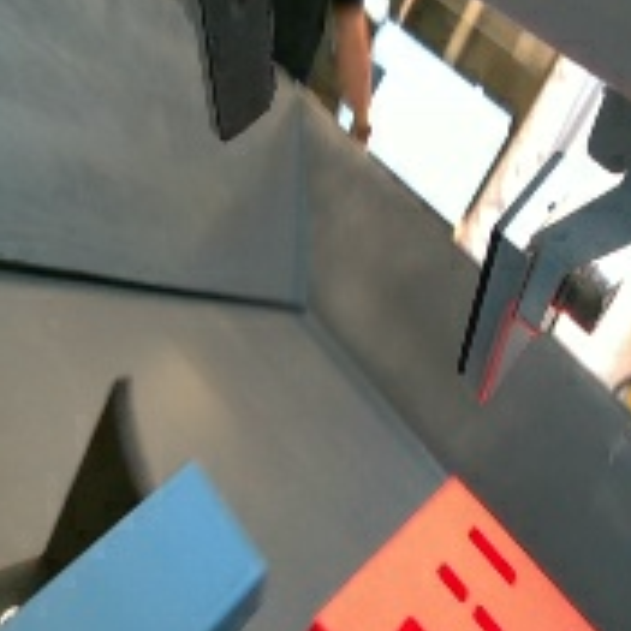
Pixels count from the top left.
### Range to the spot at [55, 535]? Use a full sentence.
The range from the camera to the spot at [55, 535] is 0.219 meters.

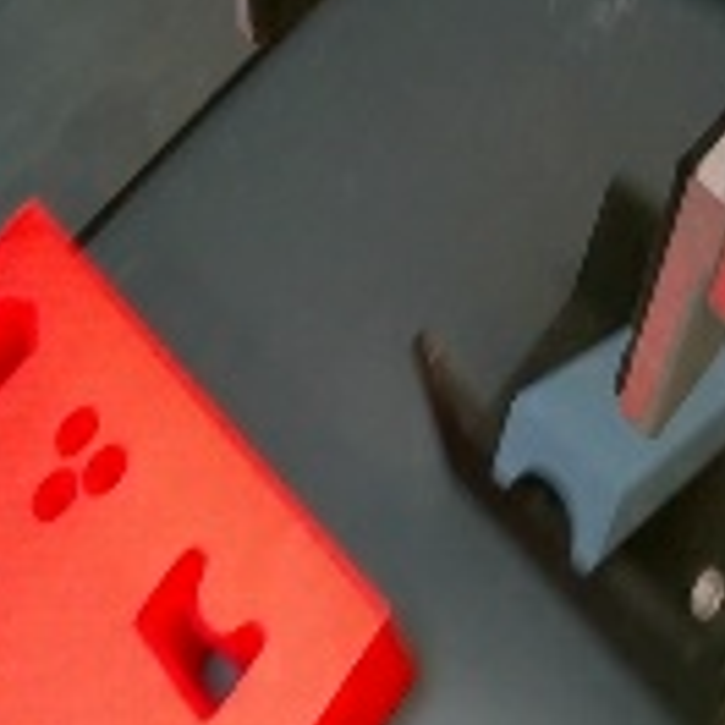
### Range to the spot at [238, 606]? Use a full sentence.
The range from the camera to the spot at [238, 606] is 0.287 meters.

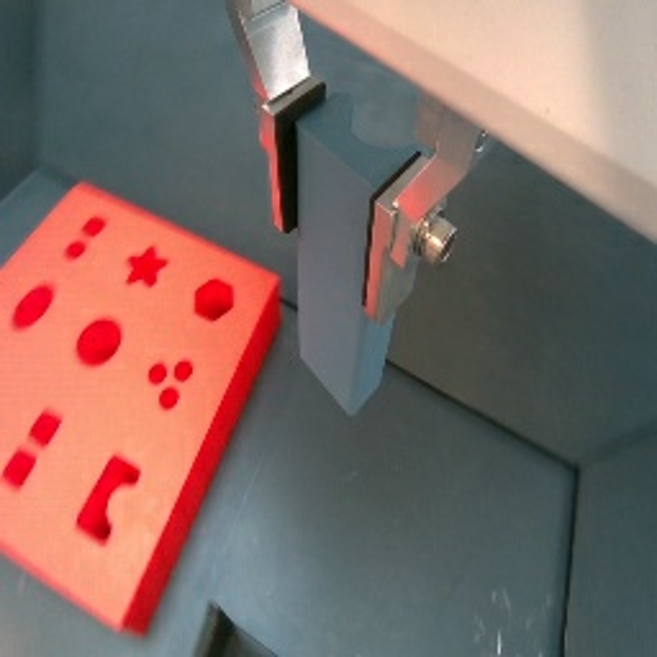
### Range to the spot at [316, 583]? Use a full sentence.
The range from the camera to the spot at [316, 583] is 0.302 meters.

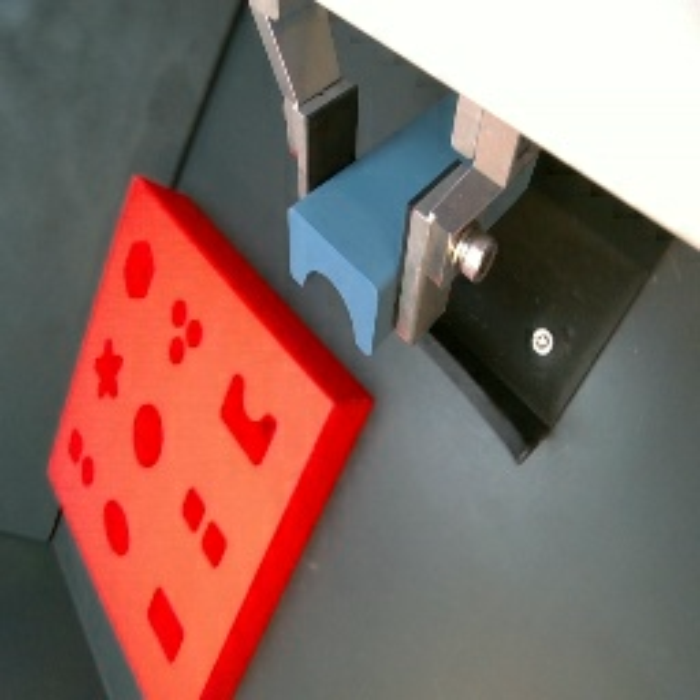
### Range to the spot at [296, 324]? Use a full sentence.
The range from the camera to the spot at [296, 324] is 0.294 meters.

